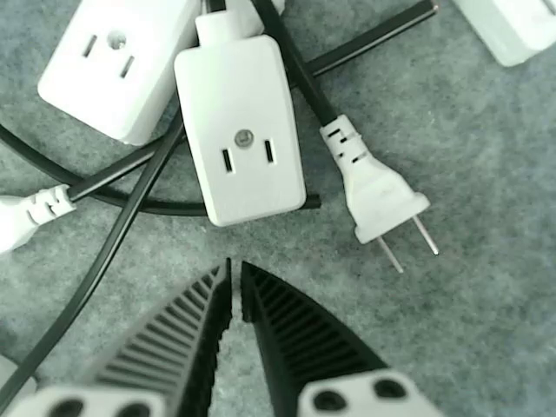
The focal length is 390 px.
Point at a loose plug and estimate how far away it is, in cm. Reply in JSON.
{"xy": [376, 190], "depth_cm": 12.1}
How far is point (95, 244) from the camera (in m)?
0.143
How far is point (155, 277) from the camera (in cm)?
14.3
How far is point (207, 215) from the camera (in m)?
0.136
